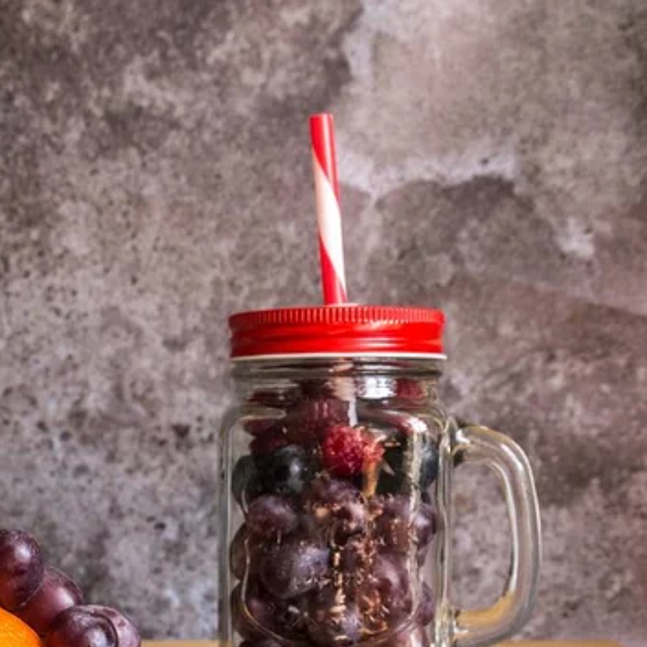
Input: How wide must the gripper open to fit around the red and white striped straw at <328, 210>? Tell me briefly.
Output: The real width of the red and white striped straw at <328, 210> is roughly 7 mm.
